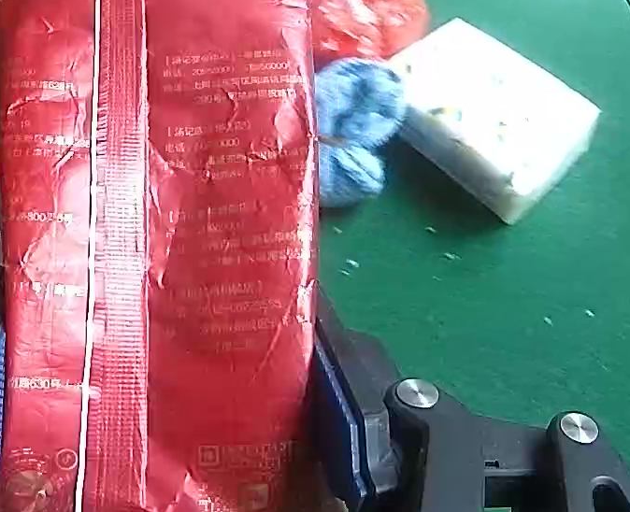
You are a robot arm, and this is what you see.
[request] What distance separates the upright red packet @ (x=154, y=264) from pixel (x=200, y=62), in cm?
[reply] 3.6 cm
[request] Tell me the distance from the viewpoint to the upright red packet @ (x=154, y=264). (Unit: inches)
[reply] 3.7 in
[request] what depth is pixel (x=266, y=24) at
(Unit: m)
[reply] 0.097 m
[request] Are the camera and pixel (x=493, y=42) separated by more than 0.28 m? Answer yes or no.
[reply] no
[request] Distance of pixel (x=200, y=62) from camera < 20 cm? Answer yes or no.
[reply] yes
